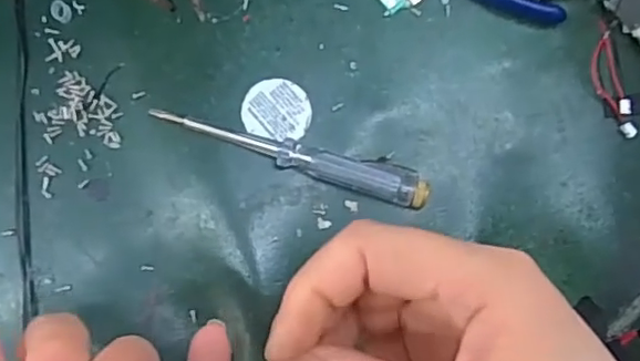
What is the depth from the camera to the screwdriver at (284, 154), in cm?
31.8
